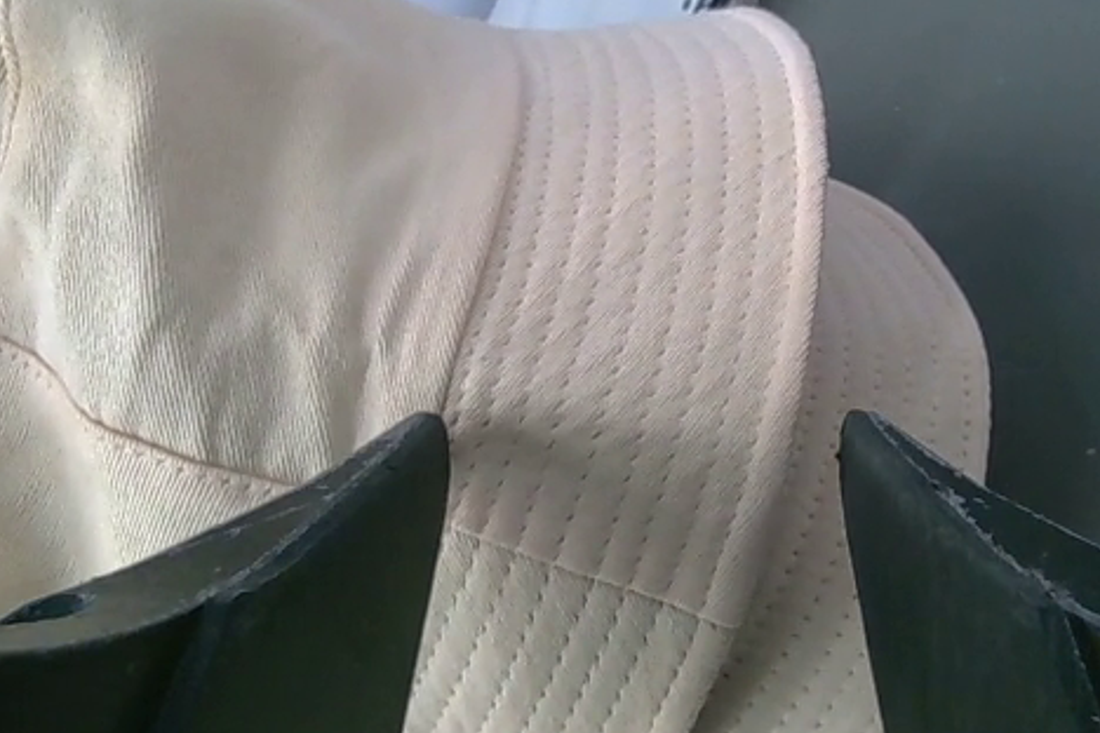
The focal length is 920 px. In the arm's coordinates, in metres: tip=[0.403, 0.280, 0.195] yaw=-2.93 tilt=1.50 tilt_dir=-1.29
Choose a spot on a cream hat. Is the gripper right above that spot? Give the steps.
Cream hat: at (252, 210)
Where the gripper would land: (644, 430)
Offset right in the image ≈ -0.032 m
Offset up in the image ≈ 0.030 m
Image right, in the arm's axes = (cos(yaw), sin(yaw)) = (cos(-2.93), sin(-2.93)) = (-0.978, -0.210)
Image up, in the arm's axes = (-sin(yaw), cos(yaw)) = (0.210, -0.978)
Move = offset right × image right + offset up × image up = -0.032 × (-0.978, -0.210) + 0.030 × (0.210, -0.978) = (0.038, -0.023) m
Target = tip + move = (0.403, 0.280) + (0.038, -0.023) = (0.441, 0.257) m
Distance to move = √(0.038² + (-0.023)²) = 0.044 m
Lined up (within 0.02 m)? 0.044 ≥ 0.02, so no
